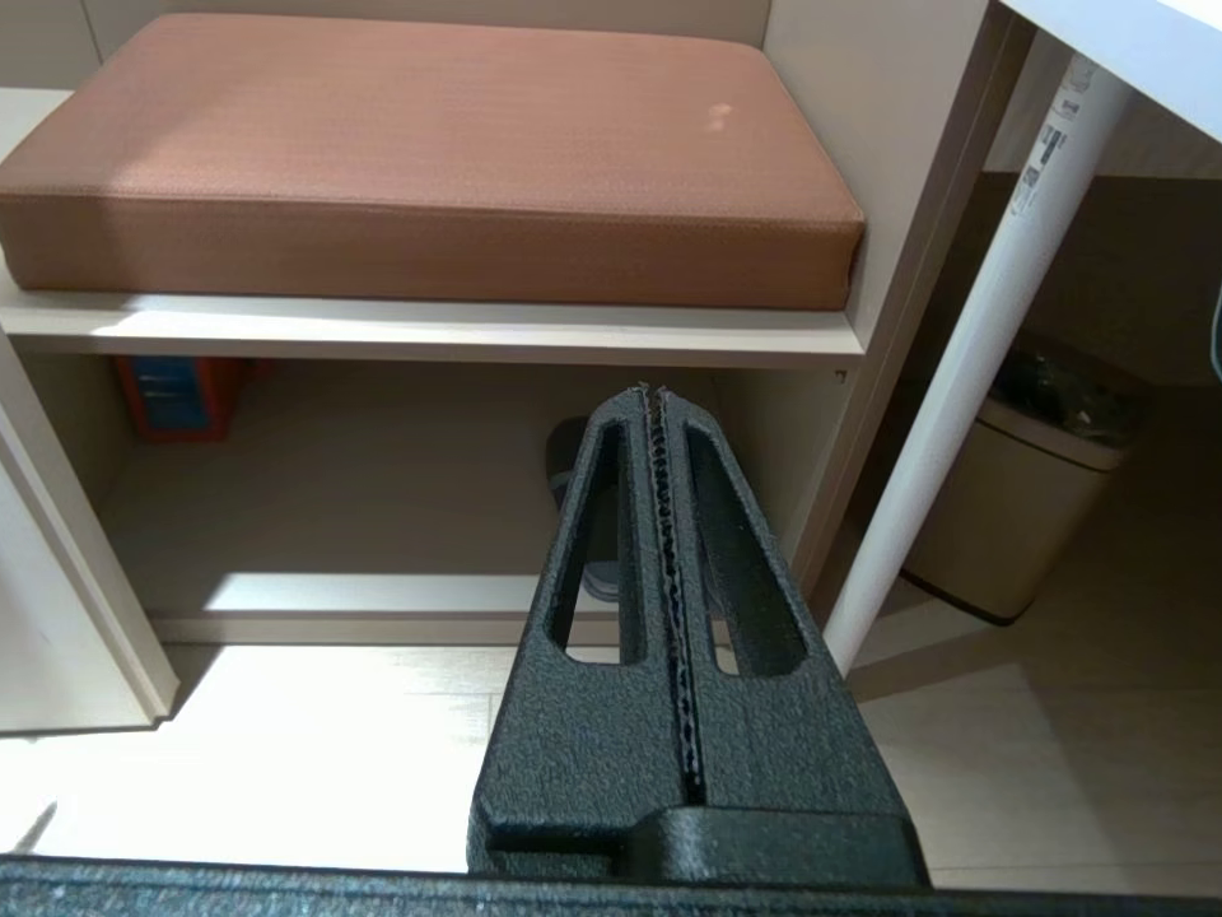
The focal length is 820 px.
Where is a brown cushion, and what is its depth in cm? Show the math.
Position in the image: (287, 154)
Edges: (17, 148), (835, 170)
Apparent size = √((835 − 17)² + (170 − 148)²) = 818 px
Actual size ≈ 66.2 cm
Depth = focal length × actual size / apparent size = 820 × 66.2 / 818 = 66.4 cm
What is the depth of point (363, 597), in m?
0.90
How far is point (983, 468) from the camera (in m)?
0.89
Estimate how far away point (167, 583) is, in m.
0.90
